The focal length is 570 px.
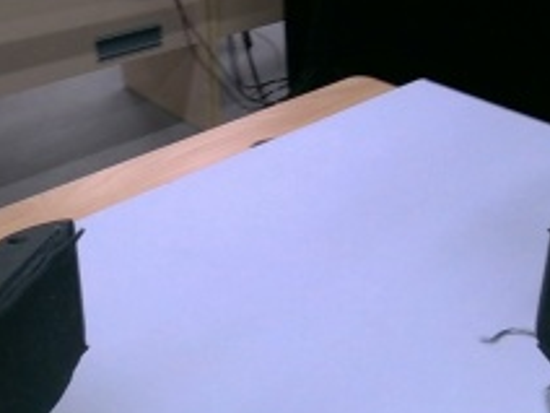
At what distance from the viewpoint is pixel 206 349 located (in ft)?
1.200

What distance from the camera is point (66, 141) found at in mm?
1846

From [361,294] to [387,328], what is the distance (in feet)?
0.120

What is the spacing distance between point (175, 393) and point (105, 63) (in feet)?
4.592

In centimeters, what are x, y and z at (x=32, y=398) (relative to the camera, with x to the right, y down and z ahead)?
(-3.4, 2.7, 7.6)

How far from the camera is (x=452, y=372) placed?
0.356 metres

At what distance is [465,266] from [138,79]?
6.172 ft

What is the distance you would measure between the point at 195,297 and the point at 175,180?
0.533 feet

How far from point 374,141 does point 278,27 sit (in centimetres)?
167.4

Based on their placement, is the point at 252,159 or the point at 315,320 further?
the point at 252,159

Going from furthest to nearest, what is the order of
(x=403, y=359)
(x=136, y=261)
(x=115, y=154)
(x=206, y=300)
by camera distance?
(x=115, y=154), (x=136, y=261), (x=206, y=300), (x=403, y=359)

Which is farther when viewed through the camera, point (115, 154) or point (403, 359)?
point (115, 154)

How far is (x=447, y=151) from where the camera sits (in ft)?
1.944

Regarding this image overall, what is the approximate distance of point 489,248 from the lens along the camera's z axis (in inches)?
18.13

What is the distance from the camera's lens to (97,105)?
209.1cm

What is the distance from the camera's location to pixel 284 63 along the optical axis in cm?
212.9

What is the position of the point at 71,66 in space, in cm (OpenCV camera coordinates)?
(-55.2, -37.9, 150.5)

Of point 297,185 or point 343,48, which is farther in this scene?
point 343,48

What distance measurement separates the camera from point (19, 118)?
198.5 cm

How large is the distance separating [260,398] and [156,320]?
0.313 ft

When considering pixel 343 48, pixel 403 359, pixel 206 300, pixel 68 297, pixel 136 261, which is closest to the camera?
pixel 68 297

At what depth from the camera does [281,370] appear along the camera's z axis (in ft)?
1.158

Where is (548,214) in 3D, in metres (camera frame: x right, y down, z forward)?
(0.239, 0.007, 0.500)
